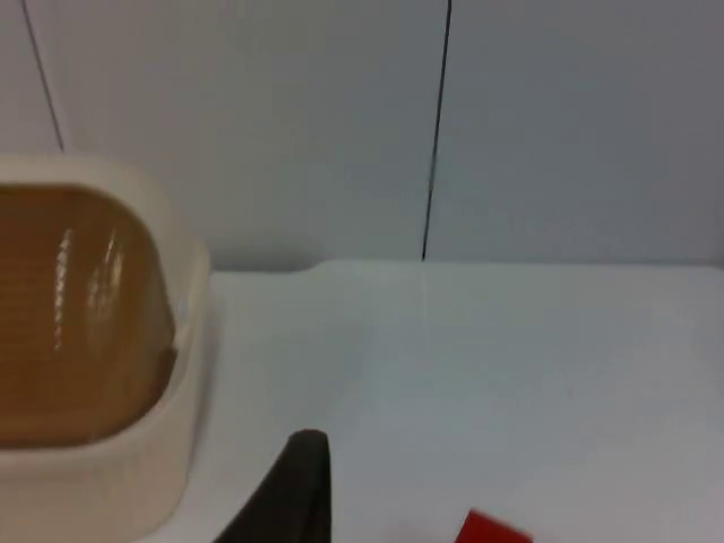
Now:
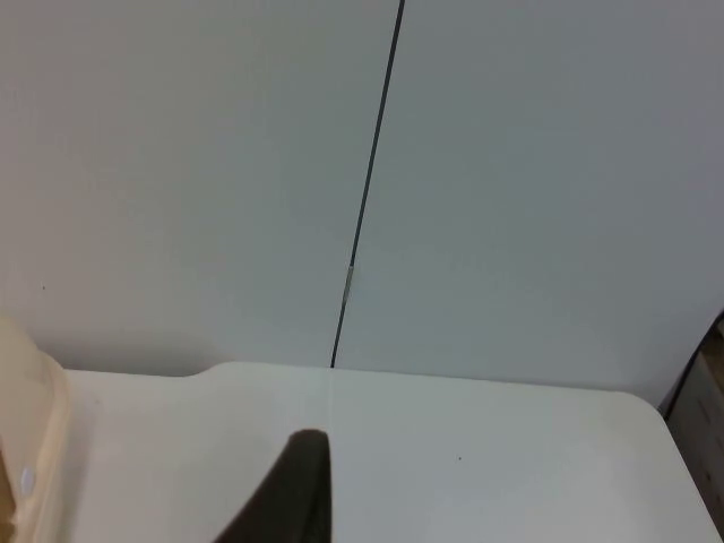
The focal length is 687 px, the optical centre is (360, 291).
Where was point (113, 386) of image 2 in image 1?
[235, 283]
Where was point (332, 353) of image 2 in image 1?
[422, 245]
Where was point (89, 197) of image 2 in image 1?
[204, 108]
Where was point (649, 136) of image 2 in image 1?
out of view
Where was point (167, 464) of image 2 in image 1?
[287, 337]
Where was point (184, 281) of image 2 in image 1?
[288, 183]
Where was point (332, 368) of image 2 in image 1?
[423, 260]
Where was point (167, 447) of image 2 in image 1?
[285, 325]
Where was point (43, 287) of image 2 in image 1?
[171, 199]
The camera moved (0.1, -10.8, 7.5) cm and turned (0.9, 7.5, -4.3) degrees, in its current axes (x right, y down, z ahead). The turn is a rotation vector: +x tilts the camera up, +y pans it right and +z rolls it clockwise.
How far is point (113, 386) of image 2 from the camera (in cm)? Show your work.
Match in image 1: (235, 283)
Lens distortion: small
Corrected for the turn = (235, 283) rotated by (-0.9, -7.5, 4.3) degrees = (140, 281)
Parallax in y = 281 - 386 = -105 px
Pixels from centre = 281 - 291 = -10 px
Depth = (focal length * move down - pixels from centre * move ahead) / parallax = (687 * (-10.8) - (-10) * 7.5) / (-105) = (-7419.6 - (-75)) / (-105) = -7344.6 / (-105) = 69.9 cm
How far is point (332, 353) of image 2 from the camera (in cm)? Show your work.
Match in image 1: (422, 245)
Lens distortion: small
Corrected for the turn = (422, 245) rotated by (-0.9, -7.5, 4.3) degrees = (335, 257)
Parallax in y = 257 - 353 = -96 px
Pixels from centre = 257 - 291 = -34 px
Depth = (focal length * move down - pixels from centre * move ahead) / parallax = (687 * (-10.8) - (-34) * 7.5) / (-96) = (-7419.6 - (-255)) / (-96) = -7164.6 / (-96) = 74.6 cm
